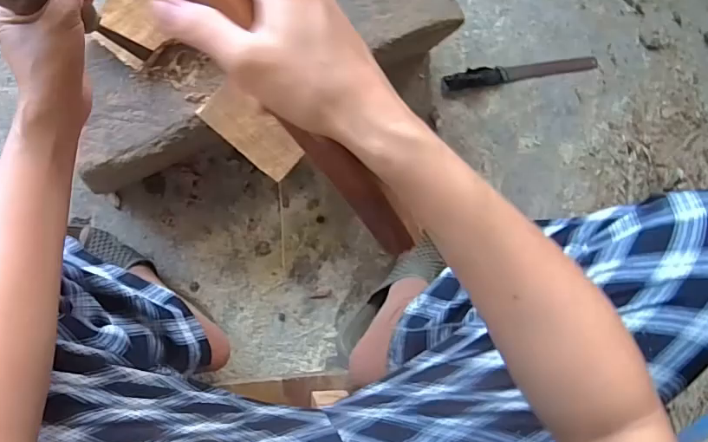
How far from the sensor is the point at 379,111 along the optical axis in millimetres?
250

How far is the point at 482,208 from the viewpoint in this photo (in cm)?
25.3

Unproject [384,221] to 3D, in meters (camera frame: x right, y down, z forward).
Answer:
(0.018, 0.000, 0.318)

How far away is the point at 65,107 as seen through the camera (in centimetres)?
29.3

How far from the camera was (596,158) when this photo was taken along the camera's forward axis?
77.6cm

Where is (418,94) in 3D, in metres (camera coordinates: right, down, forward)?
(0.094, -0.170, 0.710)

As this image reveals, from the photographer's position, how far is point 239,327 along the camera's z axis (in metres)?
0.650

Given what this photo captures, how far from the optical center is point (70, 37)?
0.287m

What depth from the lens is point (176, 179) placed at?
635 mm

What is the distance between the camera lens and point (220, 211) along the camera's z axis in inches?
25.55

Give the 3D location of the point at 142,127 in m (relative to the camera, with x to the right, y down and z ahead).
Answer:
(-0.205, -0.098, 0.499)

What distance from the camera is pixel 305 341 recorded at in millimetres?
672

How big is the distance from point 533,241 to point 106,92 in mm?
429
